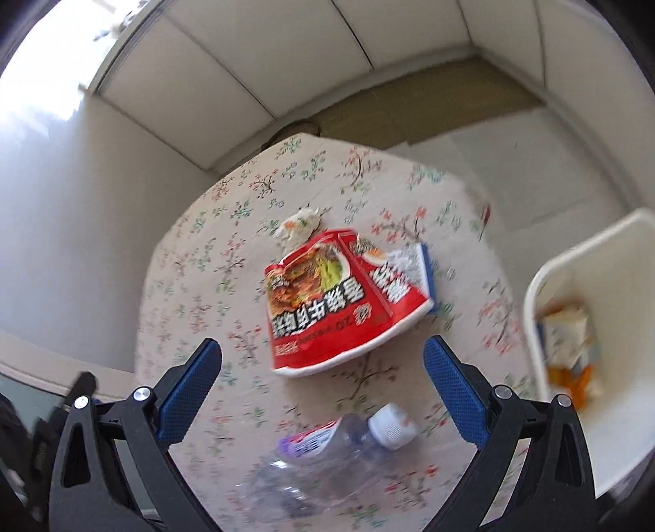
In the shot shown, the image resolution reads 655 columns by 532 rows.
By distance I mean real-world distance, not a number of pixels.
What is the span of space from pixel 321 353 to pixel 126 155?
0.92 meters

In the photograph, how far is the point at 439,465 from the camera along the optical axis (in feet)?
0.42

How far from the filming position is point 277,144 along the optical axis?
1.200 ft

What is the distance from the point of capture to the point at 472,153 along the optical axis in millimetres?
467

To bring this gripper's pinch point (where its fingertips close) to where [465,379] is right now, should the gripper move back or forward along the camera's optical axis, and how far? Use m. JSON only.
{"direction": "back", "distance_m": 0.059}

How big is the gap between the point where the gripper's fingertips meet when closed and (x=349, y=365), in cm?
7.9

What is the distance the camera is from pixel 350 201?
25.6cm

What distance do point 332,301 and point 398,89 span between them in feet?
2.74

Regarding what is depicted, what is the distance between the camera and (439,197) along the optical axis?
0.21 meters

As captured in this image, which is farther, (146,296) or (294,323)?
(146,296)

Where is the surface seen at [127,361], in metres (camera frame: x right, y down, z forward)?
(-0.508, 0.237, 0.482)

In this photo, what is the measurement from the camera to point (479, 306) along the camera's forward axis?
6.23 inches

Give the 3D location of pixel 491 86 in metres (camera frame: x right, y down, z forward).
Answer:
(0.516, -0.563, 0.480)

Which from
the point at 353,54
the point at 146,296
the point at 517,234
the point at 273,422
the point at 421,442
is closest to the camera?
the point at 421,442

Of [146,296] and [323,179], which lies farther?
[146,296]

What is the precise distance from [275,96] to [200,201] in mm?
558

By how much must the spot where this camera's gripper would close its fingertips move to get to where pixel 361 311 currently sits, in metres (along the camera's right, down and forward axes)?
(0.023, -0.012, 0.023)

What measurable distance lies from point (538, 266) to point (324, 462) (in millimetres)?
456

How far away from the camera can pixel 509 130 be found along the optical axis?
0.42m

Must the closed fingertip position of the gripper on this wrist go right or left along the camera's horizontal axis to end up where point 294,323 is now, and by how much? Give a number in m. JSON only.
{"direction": "left", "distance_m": 0.020}

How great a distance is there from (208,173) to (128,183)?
419 millimetres

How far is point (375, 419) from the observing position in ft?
0.45

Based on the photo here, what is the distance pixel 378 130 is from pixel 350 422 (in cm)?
71.5

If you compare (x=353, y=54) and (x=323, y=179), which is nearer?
(x=323, y=179)

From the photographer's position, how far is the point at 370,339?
5.69 inches

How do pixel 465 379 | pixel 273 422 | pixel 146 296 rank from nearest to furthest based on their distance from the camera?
1. pixel 465 379
2. pixel 273 422
3. pixel 146 296

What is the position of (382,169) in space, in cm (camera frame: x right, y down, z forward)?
(6.6, -11.3, 25.9)
